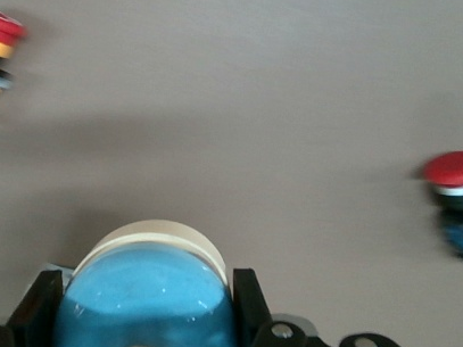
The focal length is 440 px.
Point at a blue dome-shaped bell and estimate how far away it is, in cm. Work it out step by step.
Location: (146, 329)
Edge pixels: (59, 309), (232, 309)
Size in the image = 232 - 59 = 173 px
True size ≈ 5.4 cm
Depth = focal length · true size / size in the image = 440 · 5.4 / 173 = 13.7 cm
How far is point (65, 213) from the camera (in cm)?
32.0
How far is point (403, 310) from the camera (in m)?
0.33
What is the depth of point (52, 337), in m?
0.14
